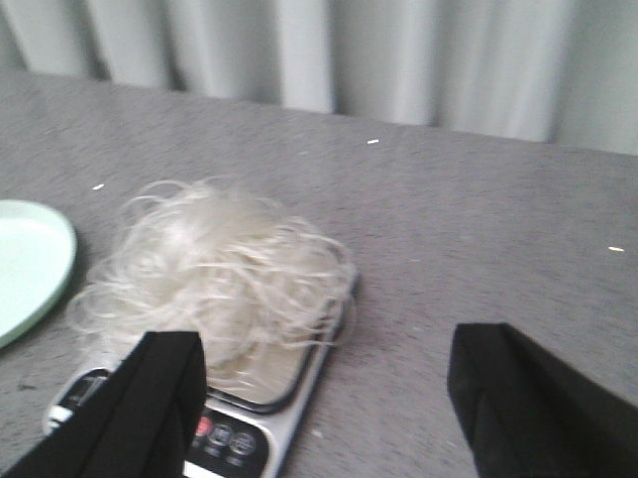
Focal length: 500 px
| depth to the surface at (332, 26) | 60.6 cm |
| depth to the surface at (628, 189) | 51.6 cm |
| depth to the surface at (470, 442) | 9.4 cm |
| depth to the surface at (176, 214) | 33.4 cm |
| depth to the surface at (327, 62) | 63.0 cm |
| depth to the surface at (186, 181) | 52.8 cm |
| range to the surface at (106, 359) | 34.4 cm |
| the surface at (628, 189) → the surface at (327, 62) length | 37.0 cm |
